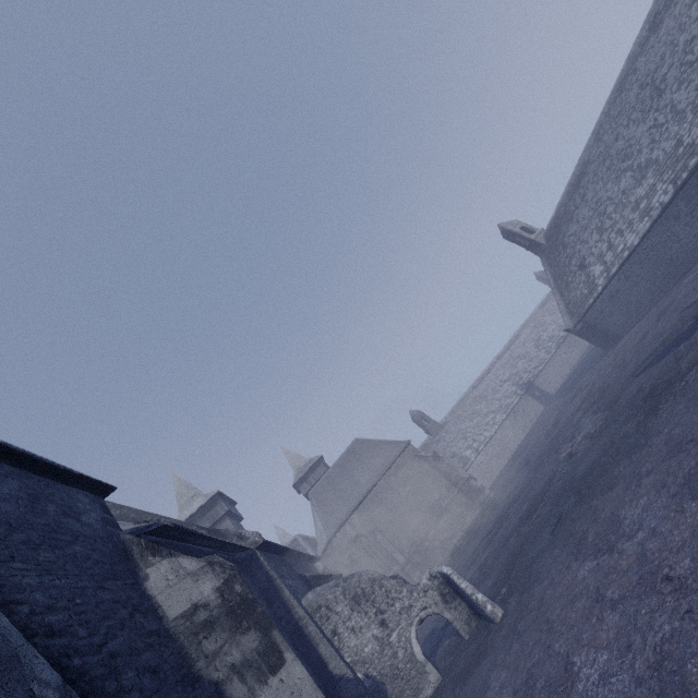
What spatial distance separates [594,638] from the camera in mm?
5586

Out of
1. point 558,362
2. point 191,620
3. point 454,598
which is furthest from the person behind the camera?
point 558,362

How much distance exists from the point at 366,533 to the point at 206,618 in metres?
24.8

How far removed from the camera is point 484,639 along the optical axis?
31.9ft

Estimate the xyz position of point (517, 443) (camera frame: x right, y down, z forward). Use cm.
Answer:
(1940, 1086, 4019)

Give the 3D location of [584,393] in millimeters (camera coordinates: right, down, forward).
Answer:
(15563, 2925, 23109)

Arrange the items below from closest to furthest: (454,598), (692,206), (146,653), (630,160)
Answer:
1. (146,653)
2. (454,598)
3. (692,206)
4. (630,160)

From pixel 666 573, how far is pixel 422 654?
29.8ft

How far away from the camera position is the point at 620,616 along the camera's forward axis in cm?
540

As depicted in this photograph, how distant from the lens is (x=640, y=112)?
1950 cm

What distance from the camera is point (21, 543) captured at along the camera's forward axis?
3.84 metres

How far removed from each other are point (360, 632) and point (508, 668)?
568 centimetres

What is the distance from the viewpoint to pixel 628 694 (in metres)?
4.32

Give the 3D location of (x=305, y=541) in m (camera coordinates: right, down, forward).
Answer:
(-4.25, 18.99, 34.44)

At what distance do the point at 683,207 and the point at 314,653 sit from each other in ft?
84.0

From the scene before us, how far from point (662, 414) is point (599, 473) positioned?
8.13 feet

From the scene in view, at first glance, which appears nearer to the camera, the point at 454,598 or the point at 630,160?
the point at 454,598

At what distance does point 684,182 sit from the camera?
1700cm

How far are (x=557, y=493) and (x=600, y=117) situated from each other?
24.3 m

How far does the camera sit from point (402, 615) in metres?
11.6

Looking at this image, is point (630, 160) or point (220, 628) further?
point (630, 160)

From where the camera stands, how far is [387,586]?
12.0 metres

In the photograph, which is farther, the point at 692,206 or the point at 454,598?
the point at 692,206
